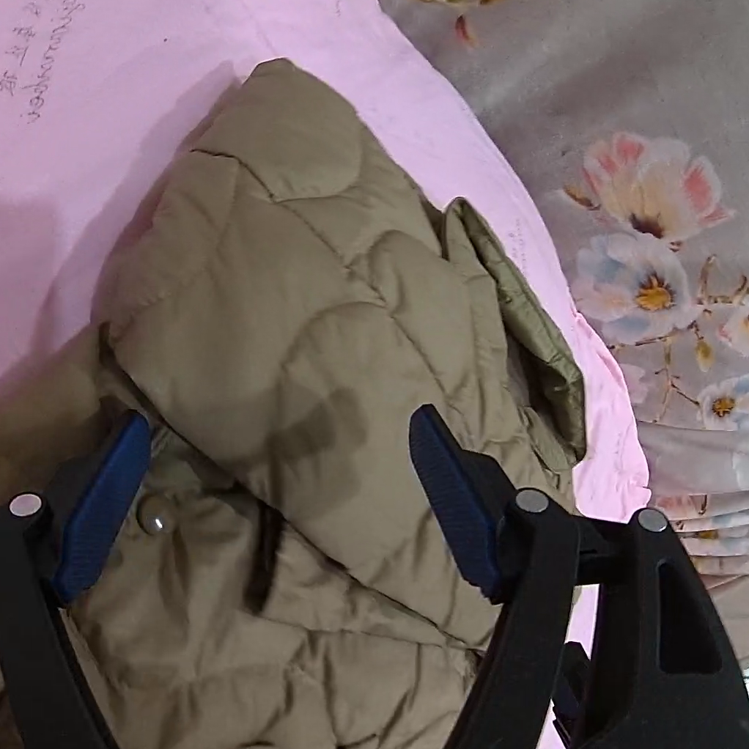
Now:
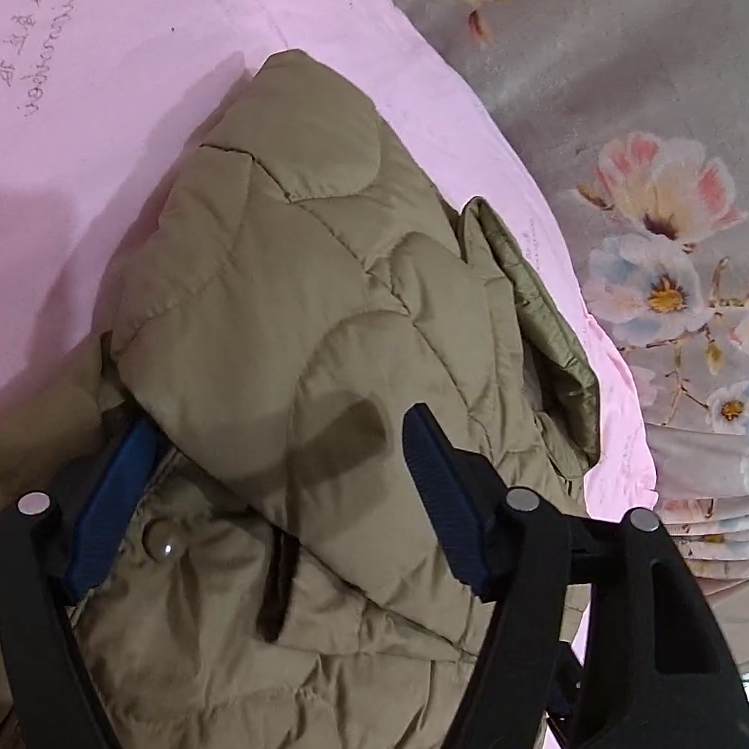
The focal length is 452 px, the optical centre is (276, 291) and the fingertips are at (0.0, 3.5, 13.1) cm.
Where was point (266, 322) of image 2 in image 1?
[251, 311]
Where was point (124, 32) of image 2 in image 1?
[119, 43]
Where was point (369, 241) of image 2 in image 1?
[348, 238]
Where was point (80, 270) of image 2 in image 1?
[79, 267]
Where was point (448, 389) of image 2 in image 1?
[425, 377]
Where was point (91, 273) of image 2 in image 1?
[89, 269]
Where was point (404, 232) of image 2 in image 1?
[382, 230]
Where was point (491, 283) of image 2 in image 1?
[473, 280]
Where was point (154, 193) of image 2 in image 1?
[148, 194]
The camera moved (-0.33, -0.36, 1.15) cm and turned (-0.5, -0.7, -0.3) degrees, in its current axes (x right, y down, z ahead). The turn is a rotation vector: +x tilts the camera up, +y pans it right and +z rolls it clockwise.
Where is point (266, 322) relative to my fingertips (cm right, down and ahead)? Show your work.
Same point in image 1: (251, 311)
Lens distortion: small
Corrected for the turn = (251, 311) rotated by (0.5, 0.7, 0.3) degrees = (256, 307)
Disparity in y = 307 − 322 = -15 px
Pixels from centre = 307 − 291 = 16 px
Depth = (focal length × move down − pixels from centre × move ahead) / disparity = (452 × (-0.36) − 16 × 1.15) / (-15) = (-162.72 − 18.4) / (-15) = -181.12 / (-15) = 12.1 cm
Right of the camera = (x − centre x) × depth / focal length = (266 − 276) × 12.1 / 452 = -0.3 cm
Down from the camera = (y − centre y) × depth / focal length = (322 − 291) × 12.1 / 452 = 0.8 cm
Offset = (right, down, depth) − fingertips = (-0.3, 0.8, 12.1) − (0.0, 3.5, 13.1) = (-0.3, -2.7, -1.0) cm
Is that point where the fingertips would close? no
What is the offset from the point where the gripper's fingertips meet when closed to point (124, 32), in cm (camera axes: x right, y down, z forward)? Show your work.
Same point in image 1: (119, 43)
Lens distortion: too large to triangulate
Estimated depth ≈ 17.6 cm
Right of the camera ≈ -7.1 cm
Down from the camera ≈ -12.0 cm
Offset = (right, down, depth) − fingertips = (-7.1, -12.0, 17.6) − (0.0, 3.5, 13.1) = (-7.1, -15.5, 4.5) cm
Is that point where the fingertips would close? no
